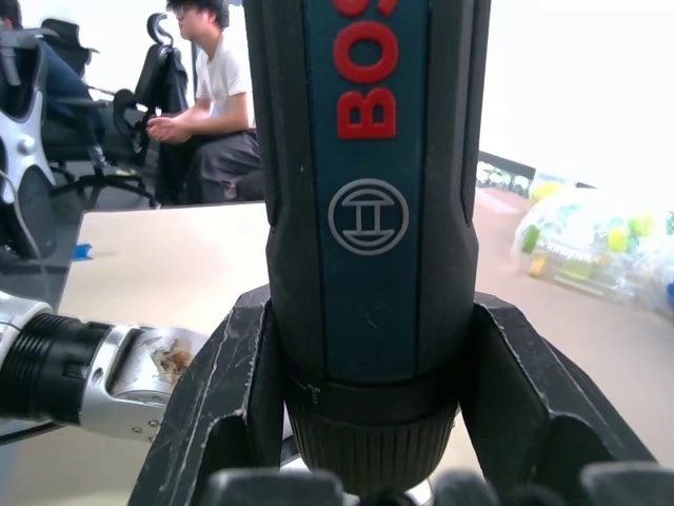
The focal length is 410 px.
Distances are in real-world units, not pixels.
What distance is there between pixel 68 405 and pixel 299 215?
8.22 inches

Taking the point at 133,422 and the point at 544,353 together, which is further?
the point at 133,422

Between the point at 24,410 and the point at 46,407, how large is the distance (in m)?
0.012

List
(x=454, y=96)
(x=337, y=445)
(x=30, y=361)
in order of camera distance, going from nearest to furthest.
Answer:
1. (x=454, y=96)
2. (x=337, y=445)
3. (x=30, y=361)

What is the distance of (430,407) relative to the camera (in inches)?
2.97

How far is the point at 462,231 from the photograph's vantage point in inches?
2.55

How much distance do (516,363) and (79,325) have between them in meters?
0.238

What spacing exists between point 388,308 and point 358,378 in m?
0.015

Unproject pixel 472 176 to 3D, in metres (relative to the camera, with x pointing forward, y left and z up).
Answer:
(0.064, -0.021, 0.011)

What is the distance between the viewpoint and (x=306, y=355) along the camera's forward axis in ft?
0.235

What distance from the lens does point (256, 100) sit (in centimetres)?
6.4

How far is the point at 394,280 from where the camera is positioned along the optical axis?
64mm

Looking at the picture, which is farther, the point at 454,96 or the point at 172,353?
the point at 172,353

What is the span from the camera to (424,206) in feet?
0.199

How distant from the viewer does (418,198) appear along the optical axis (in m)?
0.060

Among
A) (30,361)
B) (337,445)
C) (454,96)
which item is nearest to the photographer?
(454,96)

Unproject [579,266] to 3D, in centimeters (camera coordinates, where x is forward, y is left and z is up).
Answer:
(51.5, -30.1, -2.4)

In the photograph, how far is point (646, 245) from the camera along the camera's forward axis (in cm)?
51.4

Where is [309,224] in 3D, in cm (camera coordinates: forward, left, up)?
(6.3, 0.4, 0.4)

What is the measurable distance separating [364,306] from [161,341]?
19.7 centimetres

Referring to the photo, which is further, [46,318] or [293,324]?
[46,318]

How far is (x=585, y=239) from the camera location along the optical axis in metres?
0.529
